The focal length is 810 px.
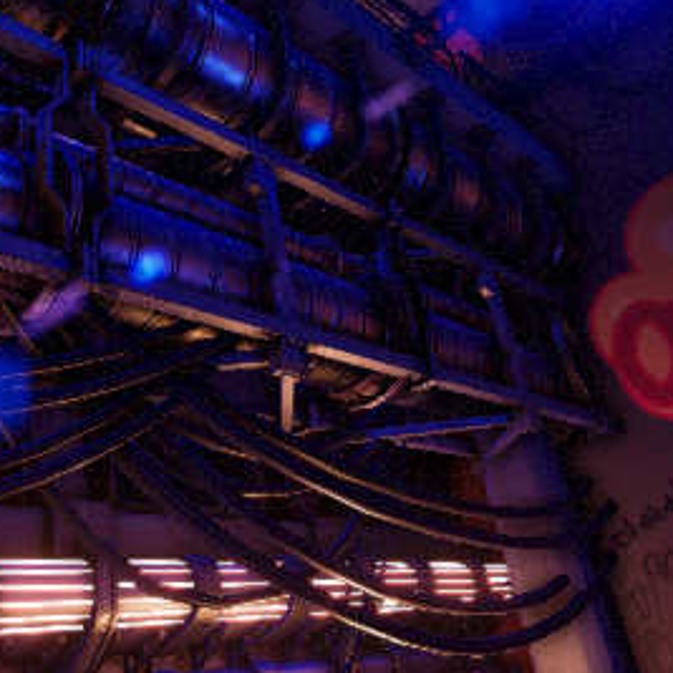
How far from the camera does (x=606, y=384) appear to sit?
14.9 meters

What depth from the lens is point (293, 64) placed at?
9.23 metres

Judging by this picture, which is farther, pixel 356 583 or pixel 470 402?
pixel 470 402

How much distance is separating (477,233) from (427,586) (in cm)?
607

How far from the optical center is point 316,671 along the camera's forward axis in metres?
13.3

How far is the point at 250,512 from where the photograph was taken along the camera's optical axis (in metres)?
8.27

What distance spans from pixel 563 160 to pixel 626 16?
2986 millimetres

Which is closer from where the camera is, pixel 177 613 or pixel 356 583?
pixel 356 583

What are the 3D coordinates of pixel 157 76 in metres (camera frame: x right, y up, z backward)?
(-1.82, 2.64, -7.69)

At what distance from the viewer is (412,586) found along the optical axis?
47.9 feet

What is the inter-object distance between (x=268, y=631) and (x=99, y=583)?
11.4 ft

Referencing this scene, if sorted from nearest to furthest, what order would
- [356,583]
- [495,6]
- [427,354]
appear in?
1. [356,583]
2. [427,354]
3. [495,6]

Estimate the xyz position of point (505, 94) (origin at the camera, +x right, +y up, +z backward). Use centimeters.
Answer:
(315, 466, -1515)

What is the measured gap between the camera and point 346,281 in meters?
10.3

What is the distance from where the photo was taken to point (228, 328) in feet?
25.0

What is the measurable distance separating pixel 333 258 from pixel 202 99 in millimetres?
3402

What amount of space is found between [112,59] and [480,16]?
798 cm

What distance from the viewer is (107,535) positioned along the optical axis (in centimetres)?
1050

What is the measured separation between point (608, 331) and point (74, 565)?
980cm

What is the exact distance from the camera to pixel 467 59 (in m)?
14.2

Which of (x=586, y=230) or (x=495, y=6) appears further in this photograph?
(x=586, y=230)

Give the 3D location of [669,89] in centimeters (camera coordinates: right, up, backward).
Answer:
(598, 459, -1486)

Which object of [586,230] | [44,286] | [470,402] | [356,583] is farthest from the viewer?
[586,230]
